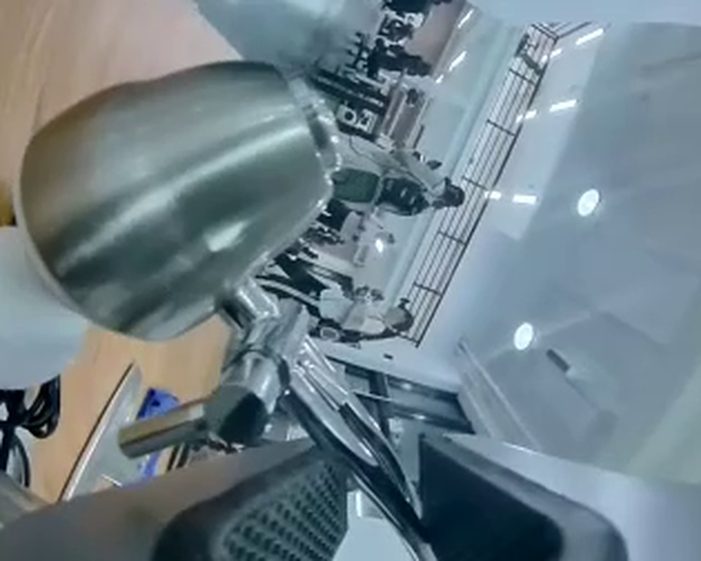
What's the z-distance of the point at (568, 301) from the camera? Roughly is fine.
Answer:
508 centimeters.
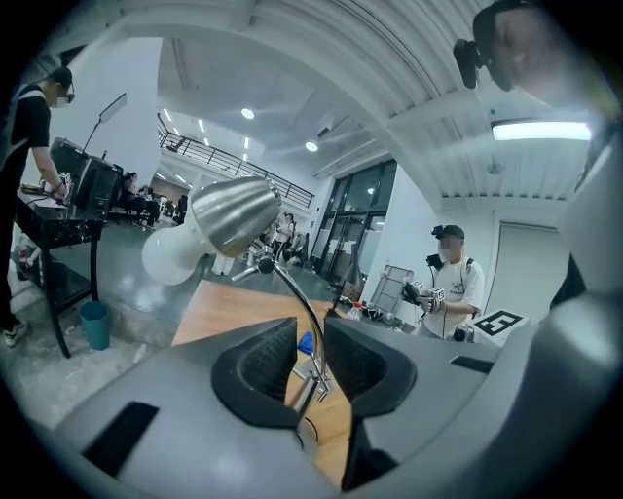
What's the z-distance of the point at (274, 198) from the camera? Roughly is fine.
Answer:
10 centimeters.
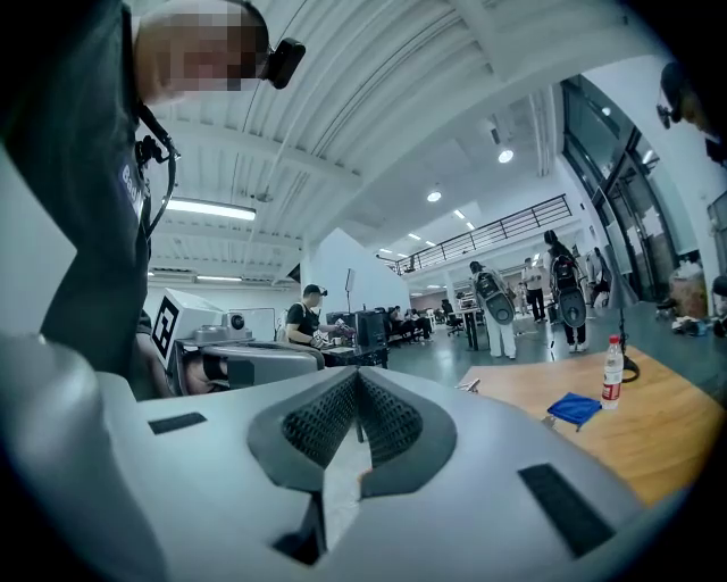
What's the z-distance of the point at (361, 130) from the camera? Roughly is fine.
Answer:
133 centimeters.
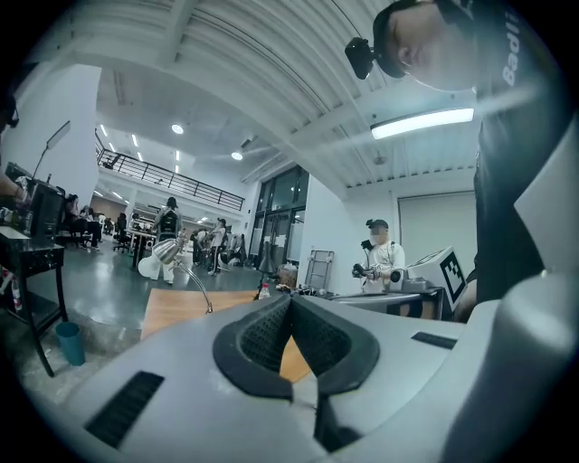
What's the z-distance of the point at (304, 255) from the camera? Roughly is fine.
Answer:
360 centimeters.
